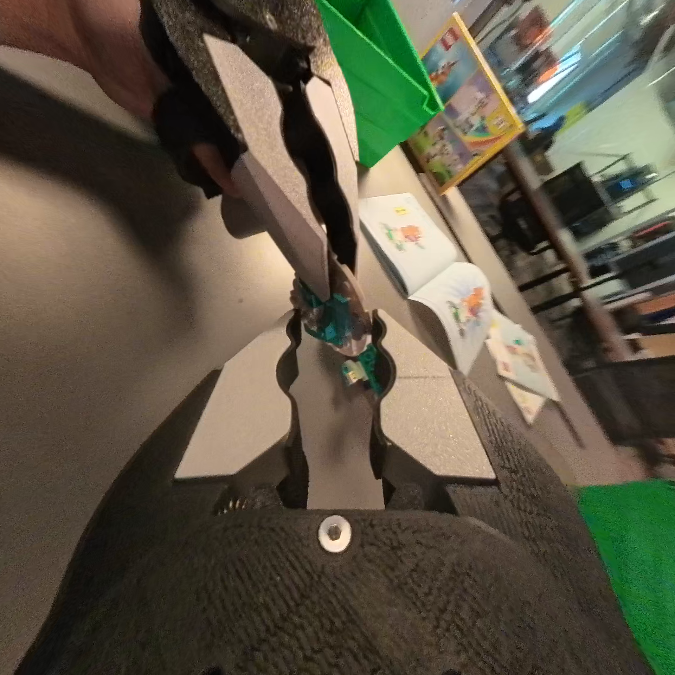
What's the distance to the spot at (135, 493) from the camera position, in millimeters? 60 mm
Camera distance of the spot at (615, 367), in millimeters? 1607 mm
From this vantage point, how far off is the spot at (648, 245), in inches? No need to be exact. 60 in
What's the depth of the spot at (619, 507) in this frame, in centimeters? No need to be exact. 35 cm
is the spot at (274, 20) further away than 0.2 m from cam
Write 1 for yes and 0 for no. 0
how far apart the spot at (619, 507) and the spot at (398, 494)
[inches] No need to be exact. 19 in
